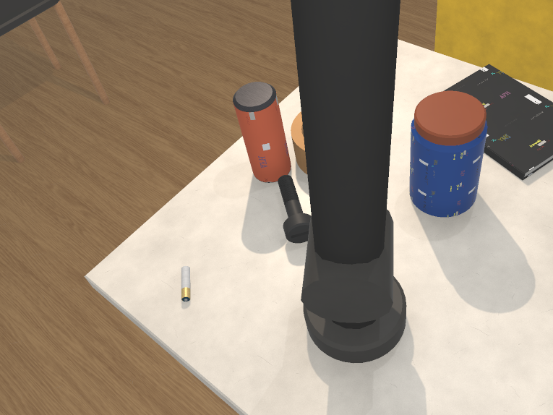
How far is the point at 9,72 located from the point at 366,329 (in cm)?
235.7

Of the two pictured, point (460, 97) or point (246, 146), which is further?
point (246, 146)

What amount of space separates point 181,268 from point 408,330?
0.274 meters

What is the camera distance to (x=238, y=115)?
69.3cm

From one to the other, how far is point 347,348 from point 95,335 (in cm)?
116.9

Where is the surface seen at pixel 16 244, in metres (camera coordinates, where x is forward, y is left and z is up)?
(1.836, 0.822, -0.116)

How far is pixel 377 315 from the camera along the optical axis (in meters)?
0.528

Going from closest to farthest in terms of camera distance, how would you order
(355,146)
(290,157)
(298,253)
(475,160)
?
(355,146) < (475,160) < (298,253) < (290,157)

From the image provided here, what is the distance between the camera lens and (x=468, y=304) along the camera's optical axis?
617 mm

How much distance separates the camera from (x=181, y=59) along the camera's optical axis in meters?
2.326

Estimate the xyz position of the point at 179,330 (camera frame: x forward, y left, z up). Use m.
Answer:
(0.655, 0.110, -0.139)

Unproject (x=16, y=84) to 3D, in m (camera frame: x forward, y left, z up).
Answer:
(2.404, 1.079, 0.511)

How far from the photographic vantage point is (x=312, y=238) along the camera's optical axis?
0.535m

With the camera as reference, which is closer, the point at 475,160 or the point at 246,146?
the point at 475,160

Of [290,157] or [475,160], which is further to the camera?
[290,157]

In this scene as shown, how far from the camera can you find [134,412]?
1.420 m

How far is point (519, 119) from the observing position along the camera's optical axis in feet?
2.486

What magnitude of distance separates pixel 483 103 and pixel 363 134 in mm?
480

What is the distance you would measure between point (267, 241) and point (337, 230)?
264mm

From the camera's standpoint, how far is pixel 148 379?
4.817 feet

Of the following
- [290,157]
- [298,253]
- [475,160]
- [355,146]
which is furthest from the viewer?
[290,157]

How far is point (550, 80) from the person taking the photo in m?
1.088

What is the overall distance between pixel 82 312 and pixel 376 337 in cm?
125.0
